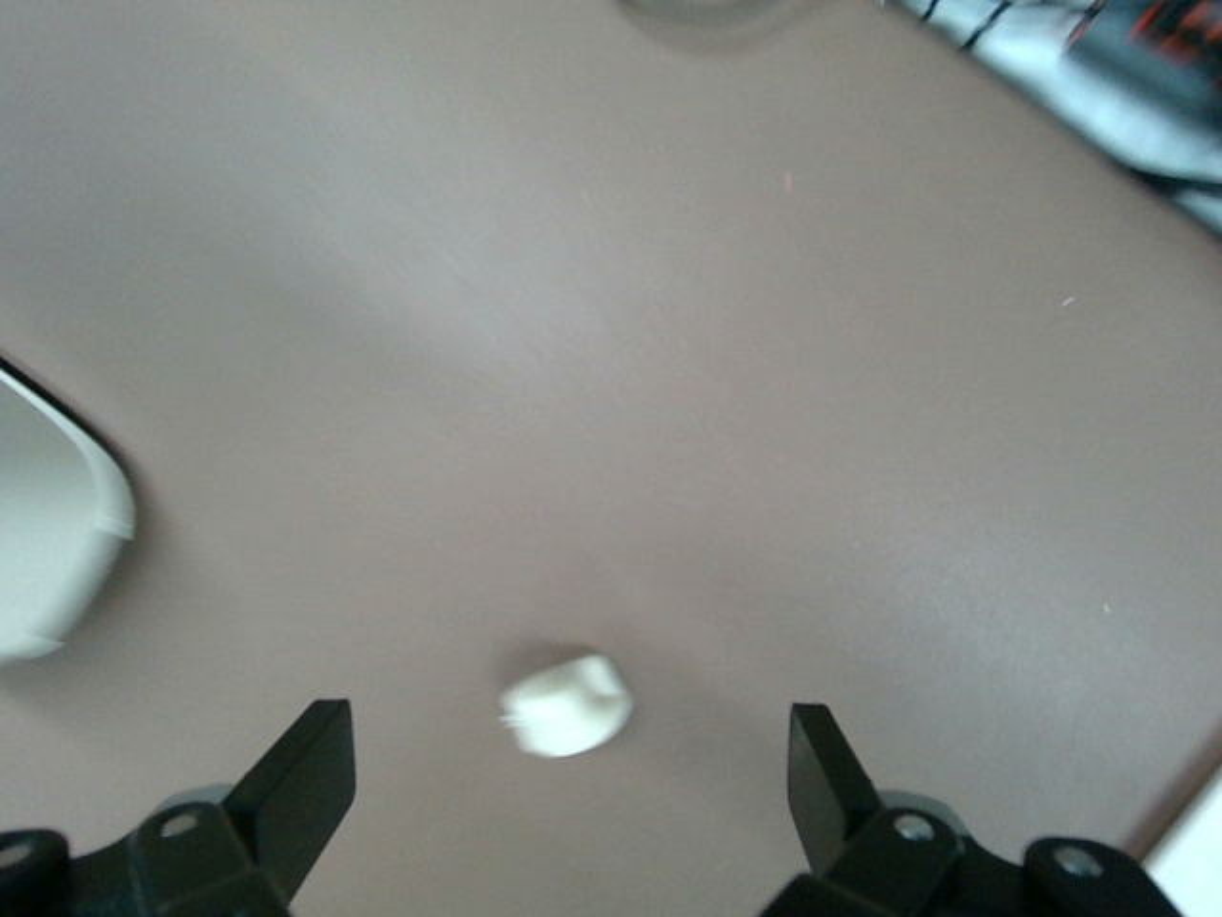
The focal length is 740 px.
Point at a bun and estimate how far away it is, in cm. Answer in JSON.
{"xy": [568, 707], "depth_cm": 38.8}
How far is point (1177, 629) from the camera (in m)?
0.376
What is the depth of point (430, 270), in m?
0.381
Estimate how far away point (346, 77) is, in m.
0.376
